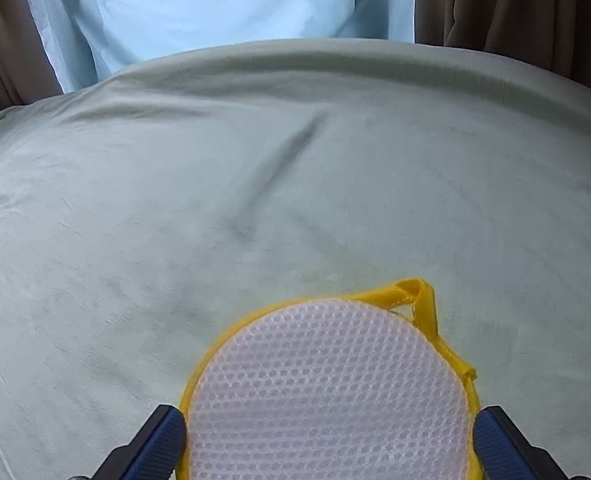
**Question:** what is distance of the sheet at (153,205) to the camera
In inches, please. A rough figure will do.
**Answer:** 9

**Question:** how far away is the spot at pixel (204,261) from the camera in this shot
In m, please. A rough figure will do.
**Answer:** 0.18

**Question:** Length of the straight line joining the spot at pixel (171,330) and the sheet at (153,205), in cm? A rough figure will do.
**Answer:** 12

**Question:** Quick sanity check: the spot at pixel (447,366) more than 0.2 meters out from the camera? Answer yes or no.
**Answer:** No.

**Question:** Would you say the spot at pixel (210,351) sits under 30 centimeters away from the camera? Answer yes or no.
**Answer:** Yes.

